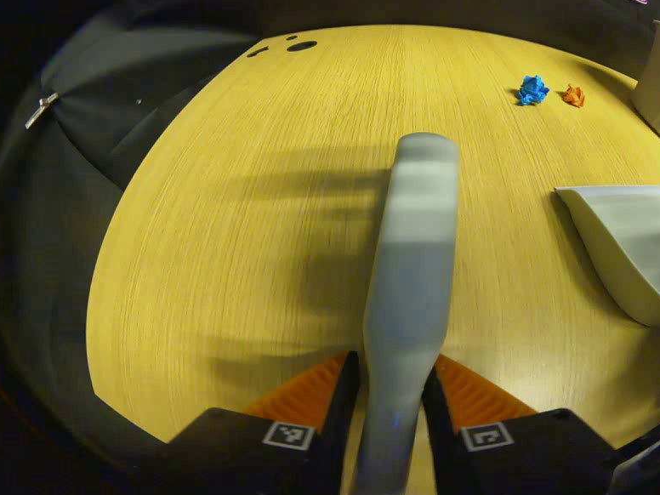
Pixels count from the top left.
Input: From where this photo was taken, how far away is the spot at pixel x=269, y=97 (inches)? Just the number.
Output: 11.2
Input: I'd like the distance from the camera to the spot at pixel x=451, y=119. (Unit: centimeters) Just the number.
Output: 21.7
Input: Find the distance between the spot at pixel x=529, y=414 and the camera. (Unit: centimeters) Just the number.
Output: 5.8
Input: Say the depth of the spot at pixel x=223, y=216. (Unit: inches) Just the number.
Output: 8.6
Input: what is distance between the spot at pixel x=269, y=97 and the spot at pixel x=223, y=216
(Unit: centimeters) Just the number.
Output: 19.1
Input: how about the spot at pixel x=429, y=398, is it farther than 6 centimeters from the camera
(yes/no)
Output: Yes.
